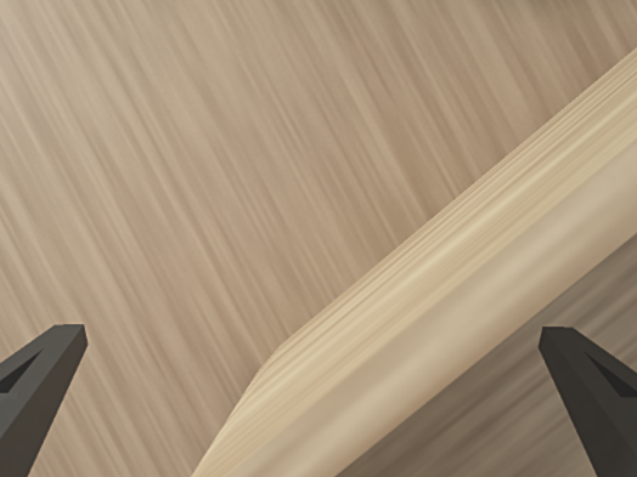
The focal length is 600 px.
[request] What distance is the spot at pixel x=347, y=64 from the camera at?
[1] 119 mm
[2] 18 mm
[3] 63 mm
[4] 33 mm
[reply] 1
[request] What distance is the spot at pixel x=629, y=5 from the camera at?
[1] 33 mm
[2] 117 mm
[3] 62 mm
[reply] 2
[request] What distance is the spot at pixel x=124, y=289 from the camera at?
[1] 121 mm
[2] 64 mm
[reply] 1
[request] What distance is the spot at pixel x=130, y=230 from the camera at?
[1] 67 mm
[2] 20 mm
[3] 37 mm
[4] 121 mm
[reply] 4
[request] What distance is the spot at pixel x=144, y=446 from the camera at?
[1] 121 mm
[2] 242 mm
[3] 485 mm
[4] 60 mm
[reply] 1
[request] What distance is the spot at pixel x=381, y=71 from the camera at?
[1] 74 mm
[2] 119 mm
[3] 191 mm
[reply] 2
